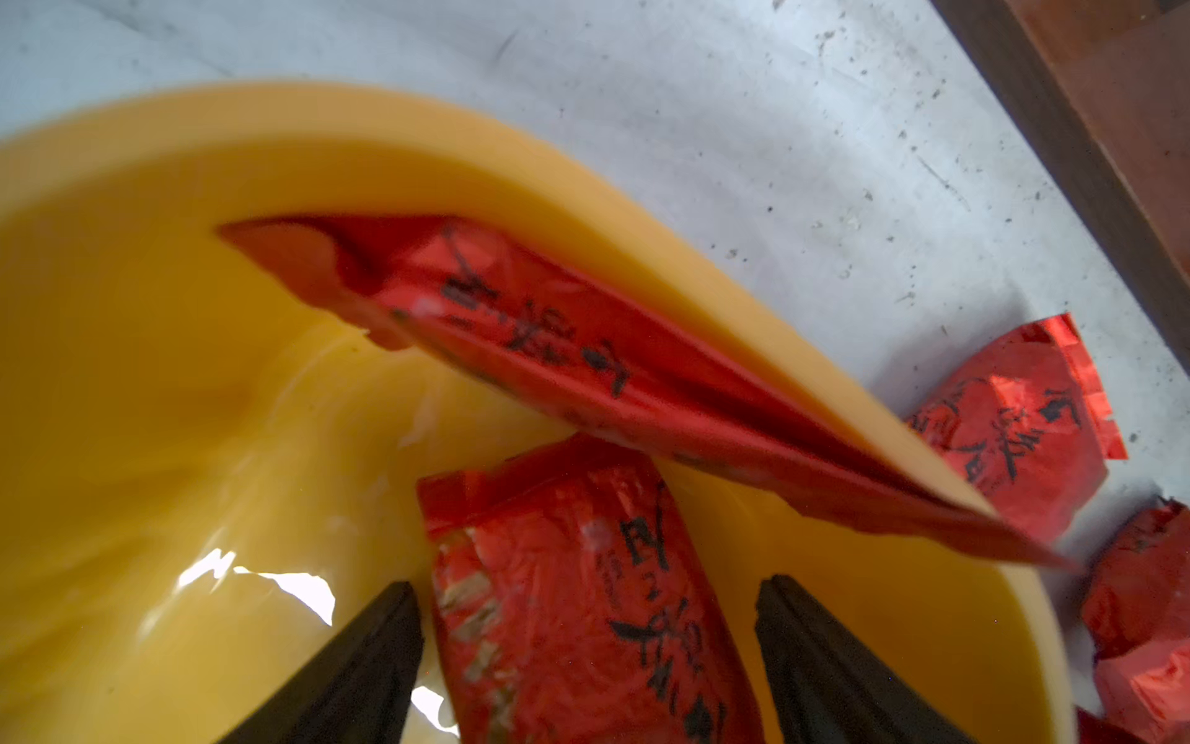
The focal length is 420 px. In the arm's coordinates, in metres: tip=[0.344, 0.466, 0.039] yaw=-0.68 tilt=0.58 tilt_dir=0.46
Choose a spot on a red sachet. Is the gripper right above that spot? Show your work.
Red sachet: at (584, 639)
Spot straight below the gripper: (589, 601)
Offset right in the picture ≈ -0.004 m
Offset up in the picture ≈ -0.001 m
Picture right, in the arm's axes = (cos(yaw), sin(yaw)) = (cos(-0.68), sin(-0.68)) = (0.778, -0.629)
Picture up, in the arm's axes = (-sin(yaw), cos(yaw)) = (0.629, 0.778)
Move = offset right × picture right + offset up × picture up = -0.004 × (0.778, -0.629) + (-0.001) × (0.629, 0.778) = (-0.004, 0.002) m
Target = tip + move = (0.344, 0.466) + (-0.004, 0.002) = (0.340, 0.468) m
Length of the move = √((-0.004)² + 0.002²) = 0.004 m
Lined up (within 0.02 m)? 0.004 < 0.02, so yes
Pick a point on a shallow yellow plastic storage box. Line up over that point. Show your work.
Shallow yellow plastic storage box: at (220, 440)
Spot straight below the gripper: (589, 601)
Offset right in the picture ≈ -0.075 m
Offset up in the picture ≈ 0.035 m
Picture right, in the arm's axes = (cos(yaw), sin(yaw)) = (cos(-0.68), sin(-0.68)) = (0.778, -0.629)
Picture up, in the arm's axes = (-sin(yaw), cos(yaw)) = (0.629, 0.778)
Move = offset right × picture right + offset up × picture up = -0.075 × (0.778, -0.629) + 0.035 × (0.629, 0.778) = (-0.036, 0.074) m
Target = tip + move = (0.344, 0.466) + (-0.036, 0.074) = (0.308, 0.540) m
Length of the move = √((-0.036)² + 0.074²) = 0.082 m
Lined up before moving (within 0.02 m)? 0.082 ≥ 0.02, so no
